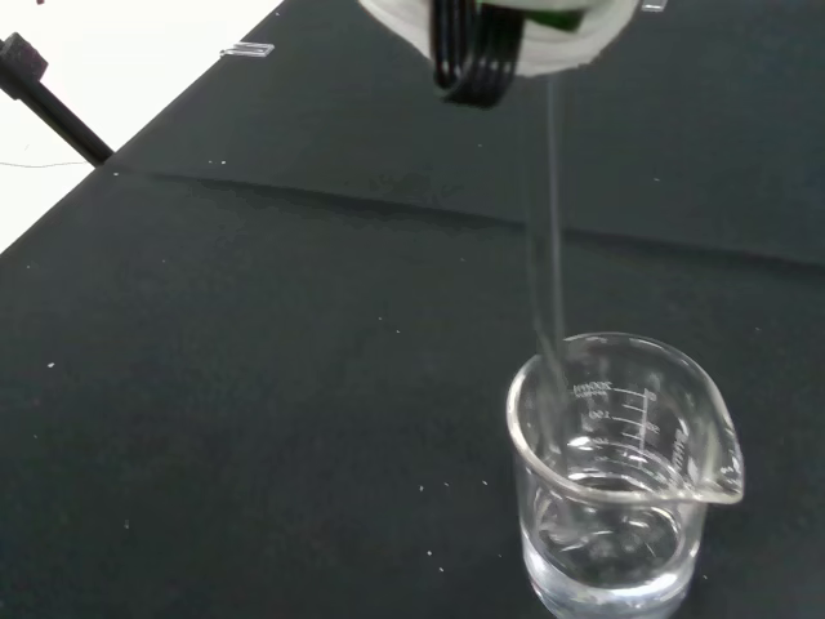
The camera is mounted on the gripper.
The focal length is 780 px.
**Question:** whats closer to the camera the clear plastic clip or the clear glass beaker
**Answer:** the clear glass beaker

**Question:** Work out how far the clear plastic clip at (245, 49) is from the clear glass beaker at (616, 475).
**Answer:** about 0.529m

